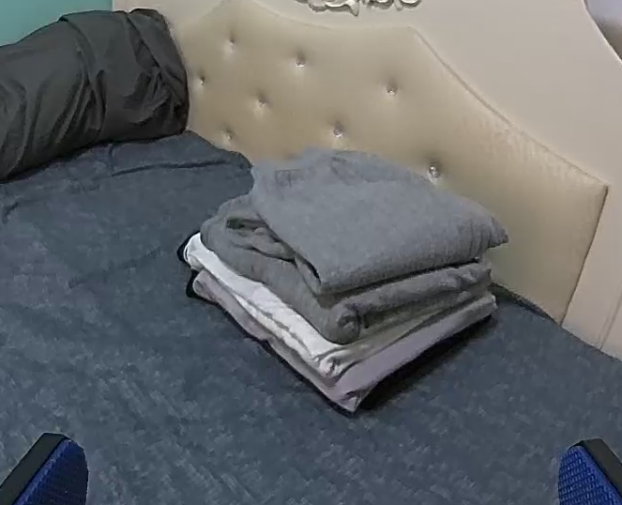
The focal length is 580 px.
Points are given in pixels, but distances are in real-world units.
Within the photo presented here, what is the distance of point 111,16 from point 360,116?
65.4 cm

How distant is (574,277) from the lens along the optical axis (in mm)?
734

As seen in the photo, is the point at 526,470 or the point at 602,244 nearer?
the point at 526,470

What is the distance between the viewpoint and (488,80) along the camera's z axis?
0.737 m

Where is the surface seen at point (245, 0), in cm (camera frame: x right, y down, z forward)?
(-12.5, -47.3, 101.1)

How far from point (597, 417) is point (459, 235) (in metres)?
0.269

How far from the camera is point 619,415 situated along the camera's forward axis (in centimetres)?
59.0

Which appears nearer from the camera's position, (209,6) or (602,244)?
(602,244)

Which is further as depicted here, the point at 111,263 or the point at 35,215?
the point at 35,215

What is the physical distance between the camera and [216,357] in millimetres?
696

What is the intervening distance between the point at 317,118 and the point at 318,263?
493mm

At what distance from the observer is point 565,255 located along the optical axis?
722 mm

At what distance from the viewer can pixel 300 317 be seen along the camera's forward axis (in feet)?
1.952

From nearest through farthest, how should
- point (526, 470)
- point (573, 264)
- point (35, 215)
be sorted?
point (526, 470) < point (573, 264) < point (35, 215)

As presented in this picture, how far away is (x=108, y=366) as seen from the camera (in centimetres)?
66.7

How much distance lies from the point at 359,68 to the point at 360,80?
0.065 ft

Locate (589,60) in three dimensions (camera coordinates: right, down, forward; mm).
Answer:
(341, -238, 625)

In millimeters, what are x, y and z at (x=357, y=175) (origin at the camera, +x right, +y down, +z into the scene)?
(56, -93, 690)

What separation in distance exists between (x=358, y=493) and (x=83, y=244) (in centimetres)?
60.8

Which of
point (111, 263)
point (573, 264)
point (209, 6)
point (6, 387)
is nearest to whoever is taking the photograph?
point (6, 387)

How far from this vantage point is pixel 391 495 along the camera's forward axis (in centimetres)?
51.9

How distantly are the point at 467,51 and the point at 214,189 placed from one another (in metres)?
0.522

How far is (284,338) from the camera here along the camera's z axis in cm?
61.4
